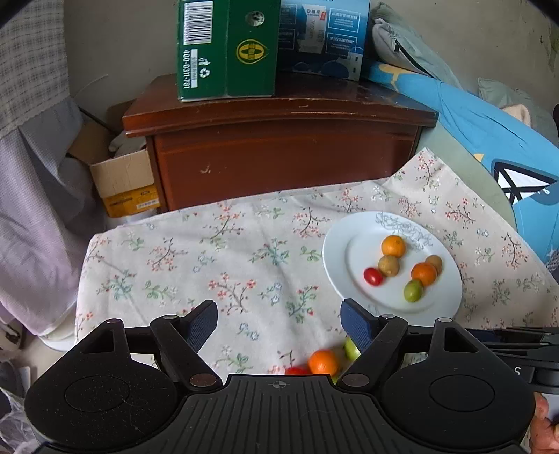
Query: please estimate depth for the cardboard box at (122, 181)
Answer in meters. Roughly is fine.
Result: 0.41 m.
Query: The green fruit at (413, 290) — depth? Answer in meters. Roughly is fine.
Result: 0.28 m.
Query: I'd like the distance from the camera to the brown wooden nightstand at (279, 157). Answer in meters. Roughly is fine.
Result: 0.36 m.
Query: Q: distance between the cherry tomato at (373, 276) and the white plate at (349, 255)? Answer in meters. Roughly is fine.
Result: 0.05 m.
